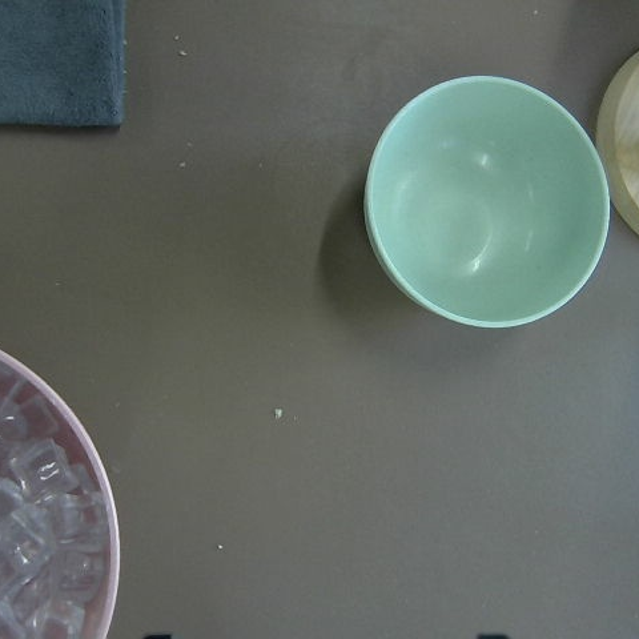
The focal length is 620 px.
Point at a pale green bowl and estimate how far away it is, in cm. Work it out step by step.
Pixel: (486, 203)
Opposite edges: (368, 171), (606, 231)
Apparent size = √((606 − 368)² + (231 − 171)²) = 245 px
True size ≈ 13.5 cm
Distance from the camera = focal length × true size ÷ apparent size = 620 × 13.5 ÷ 245 = 34.2 cm
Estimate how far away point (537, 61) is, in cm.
39.6
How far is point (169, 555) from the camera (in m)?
0.350
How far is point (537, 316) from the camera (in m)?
0.324
